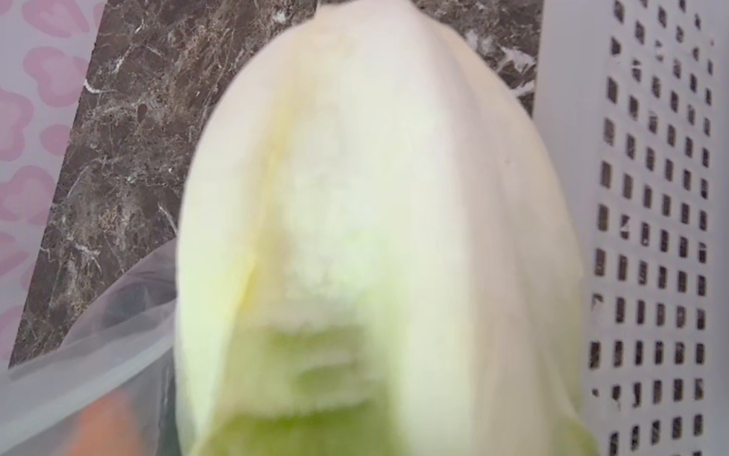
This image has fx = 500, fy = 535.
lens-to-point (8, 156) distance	57 cm.
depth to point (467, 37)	26 cm.
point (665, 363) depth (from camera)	15 cm.
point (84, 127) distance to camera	52 cm.
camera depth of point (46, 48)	57 cm.
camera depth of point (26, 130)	57 cm.
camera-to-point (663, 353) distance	15 cm.
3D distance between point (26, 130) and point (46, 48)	9 cm.
